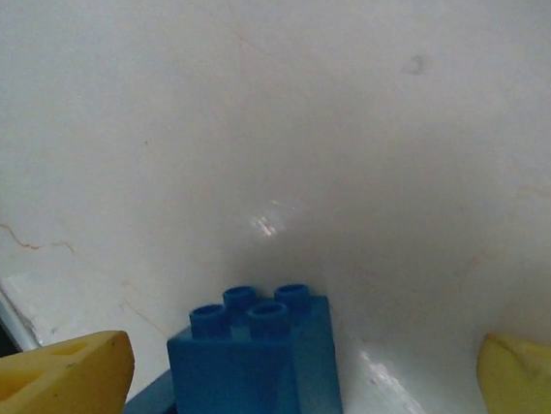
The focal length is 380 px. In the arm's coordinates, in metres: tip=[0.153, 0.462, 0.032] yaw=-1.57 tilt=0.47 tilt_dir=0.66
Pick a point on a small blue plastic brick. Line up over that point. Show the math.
Small blue plastic brick: at (254, 365)
Spot straight below the gripper: (305, 351)
Offset right in the picture: about -0.007 m
Offset up in the picture: about 0.003 m
Picture right, in the arm's axes = (cos(yaw), sin(yaw)) = (cos(-1.57), sin(-1.57)) = (0.001, -1.000)
Picture up, in the arm's axes = (-sin(yaw), cos(yaw)) = (1.000, 0.001)
Move = offset right * picture right + offset up * picture up = -0.007 * (0.001, -1.000) + 0.003 * (1.000, 0.001) = (0.003, 0.007) m
Goal = tip + move = (0.153, 0.462) + (0.003, 0.007) = (0.156, 0.469) m
Distance to move = sqrt(0.003^2 + 0.007^2) = 0.008 m
Already lined up (within 0.02 m)? 0.008 < 0.02, so yes
